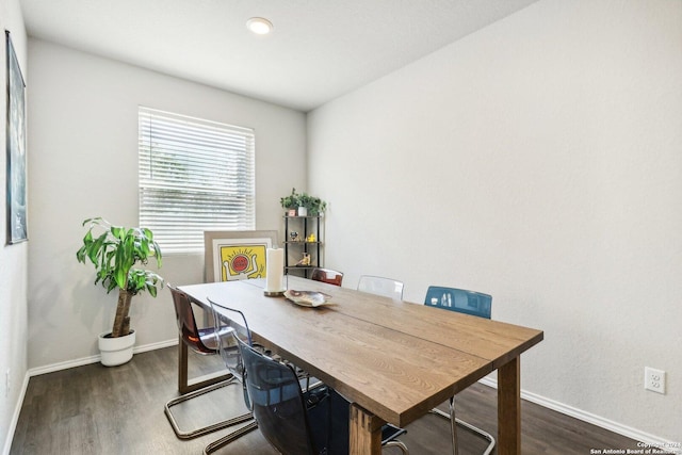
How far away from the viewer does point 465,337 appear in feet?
4.58

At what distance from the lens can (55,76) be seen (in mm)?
2828

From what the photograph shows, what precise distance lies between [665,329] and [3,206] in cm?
354

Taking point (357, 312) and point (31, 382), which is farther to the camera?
point (31, 382)

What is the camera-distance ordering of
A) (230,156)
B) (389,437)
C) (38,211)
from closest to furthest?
1. (389,437)
2. (38,211)
3. (230,156)

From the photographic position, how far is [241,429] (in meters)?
1.94

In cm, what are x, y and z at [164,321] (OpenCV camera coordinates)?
(-176, 94, 334)

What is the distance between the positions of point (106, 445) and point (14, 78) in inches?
85.7

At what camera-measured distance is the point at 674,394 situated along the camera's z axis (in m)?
1.79

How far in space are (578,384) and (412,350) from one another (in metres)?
1.58

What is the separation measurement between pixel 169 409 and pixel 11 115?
1.97 m

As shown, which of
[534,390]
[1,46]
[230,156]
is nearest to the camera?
[1,46]

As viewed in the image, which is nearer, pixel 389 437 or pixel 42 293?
pixel 389 437

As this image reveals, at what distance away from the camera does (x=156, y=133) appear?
3.33 m

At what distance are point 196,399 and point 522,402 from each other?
227 cm

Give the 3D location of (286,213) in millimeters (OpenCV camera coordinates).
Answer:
(-699, -177, 4270)

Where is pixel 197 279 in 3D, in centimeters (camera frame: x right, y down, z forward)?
(-153, 56, 357)

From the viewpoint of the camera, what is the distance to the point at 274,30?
2.61m

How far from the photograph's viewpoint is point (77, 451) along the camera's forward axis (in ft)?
5.84

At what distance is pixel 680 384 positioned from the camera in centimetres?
177

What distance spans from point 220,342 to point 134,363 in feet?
5.65

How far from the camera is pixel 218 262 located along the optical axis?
357 cm

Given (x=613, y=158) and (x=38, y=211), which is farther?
(x=38, y=211)
